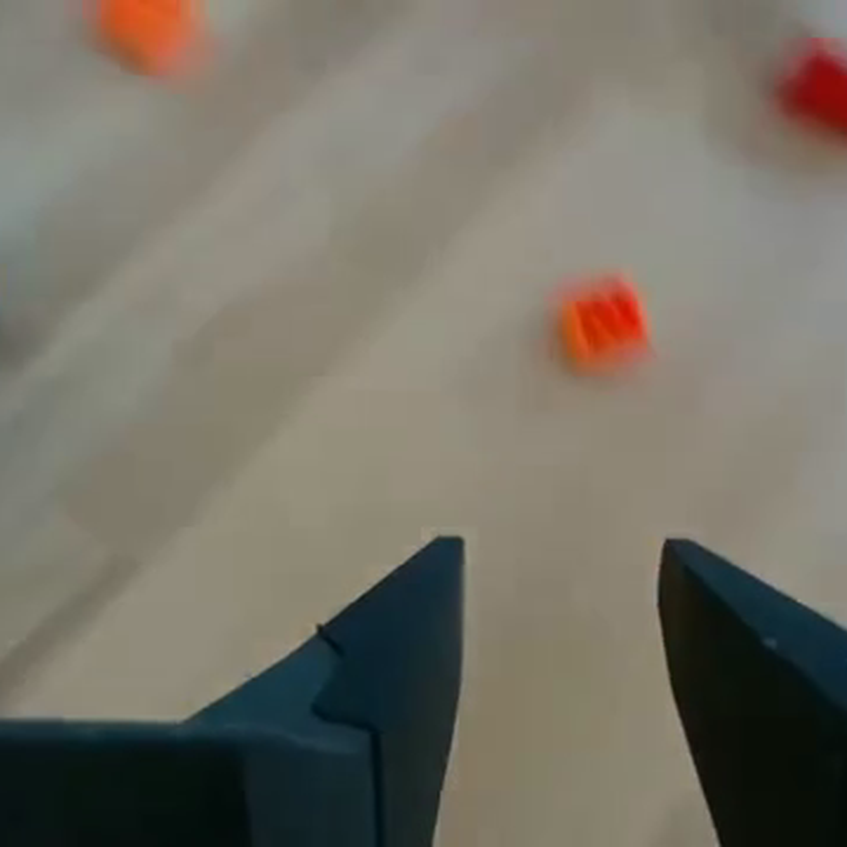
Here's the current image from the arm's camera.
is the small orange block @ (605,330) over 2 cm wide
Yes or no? Yes
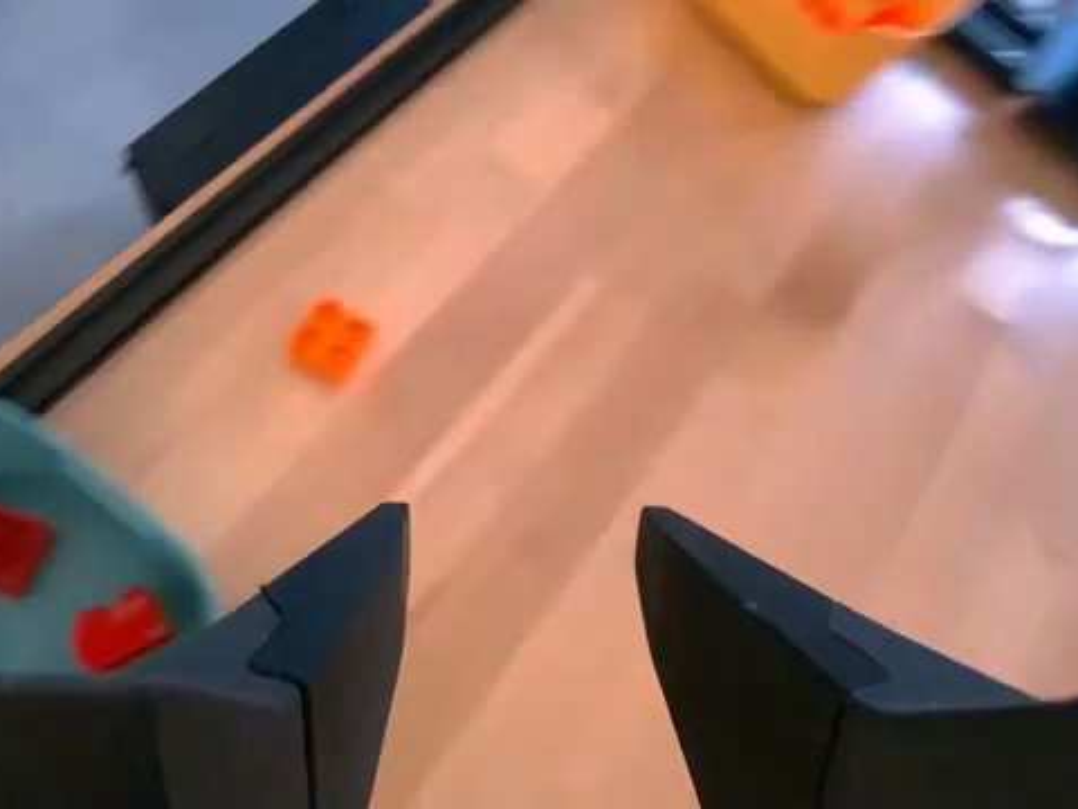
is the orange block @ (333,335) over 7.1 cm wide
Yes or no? No
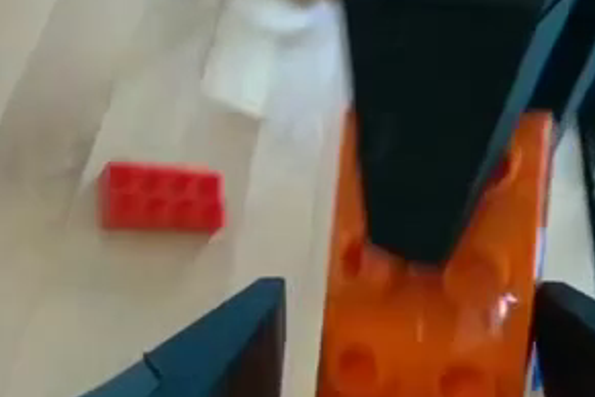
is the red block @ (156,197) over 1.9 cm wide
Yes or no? Yes
